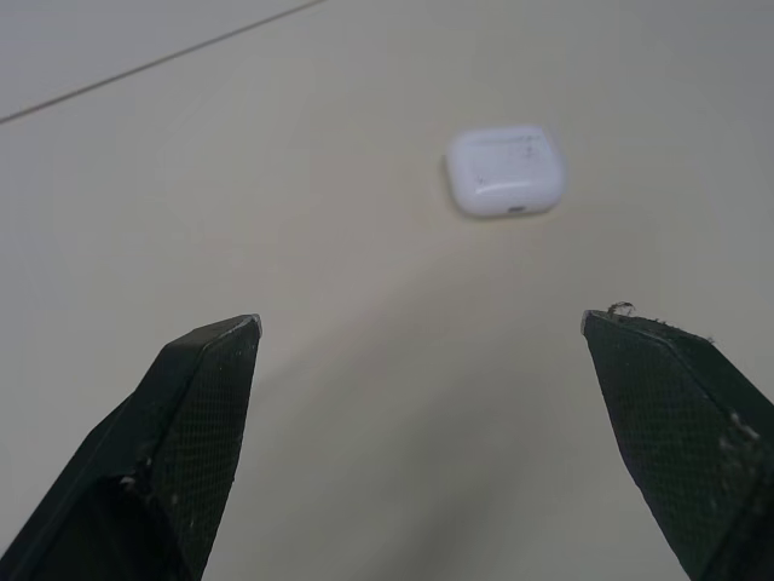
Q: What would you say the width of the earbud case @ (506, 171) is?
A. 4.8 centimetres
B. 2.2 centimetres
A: A. 4.8 centimetres
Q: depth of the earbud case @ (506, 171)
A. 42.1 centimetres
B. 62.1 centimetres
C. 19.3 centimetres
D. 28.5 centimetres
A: C. 19.3 centimetres
